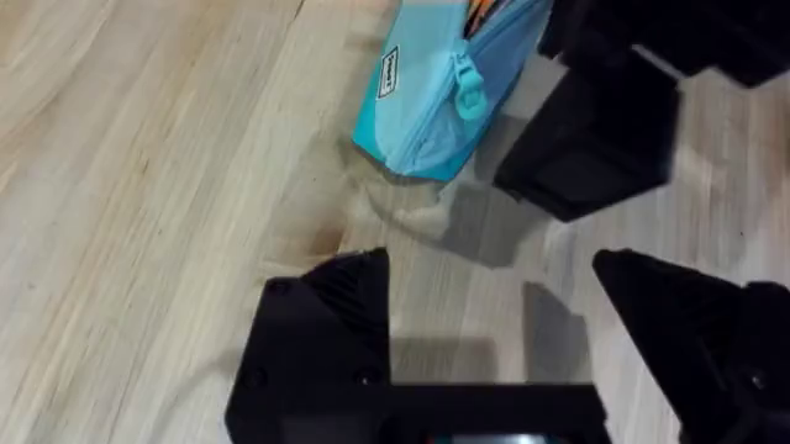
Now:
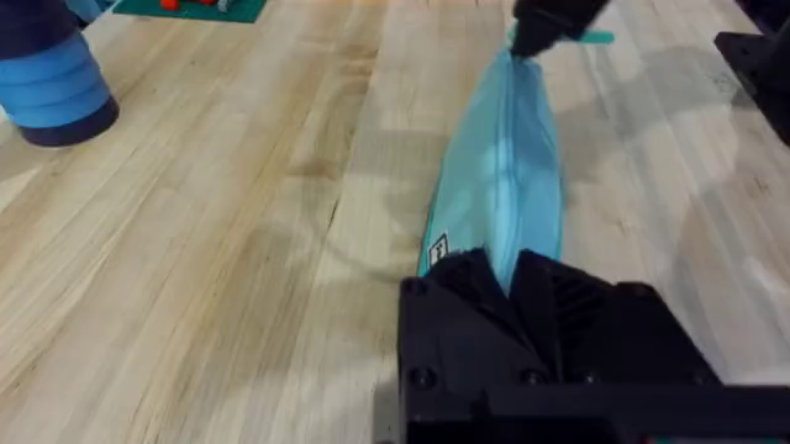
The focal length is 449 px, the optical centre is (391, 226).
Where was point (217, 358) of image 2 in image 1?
[193, 113]
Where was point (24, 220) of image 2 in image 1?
out of view
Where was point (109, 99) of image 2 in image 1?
out of view
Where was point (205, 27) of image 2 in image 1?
out of view
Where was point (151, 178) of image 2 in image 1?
out of view
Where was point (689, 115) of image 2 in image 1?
out of view
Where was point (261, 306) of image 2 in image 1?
[229, 78]
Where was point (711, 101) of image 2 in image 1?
out of view
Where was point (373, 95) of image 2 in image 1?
out of view
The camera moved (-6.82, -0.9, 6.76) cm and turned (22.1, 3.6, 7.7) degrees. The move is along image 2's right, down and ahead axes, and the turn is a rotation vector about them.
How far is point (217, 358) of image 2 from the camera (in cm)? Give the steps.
Same point in image 1: (193, 113)
Lens distortion: small
Corrected for the turn = (193, 113) rotated by (-22.1, -3.6, -7.7) degrees = (158, 318)
Disparity in x = 158 - 217 = -59 px
Pixels from centre = 158 - 391 = -233 px
Depth = (focal length * move right - pixels from centre * move ahead) / disparity = (449 * (-6.82) - (-233) * 6.76) / (-59) = (-3062.18 - (-1575.08)) / (-59) = -1487.1 / (-59) = 25.2 cm
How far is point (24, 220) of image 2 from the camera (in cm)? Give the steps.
Same point in image 1: out of view, so can't triangulate
Depth: about 31.2 cm
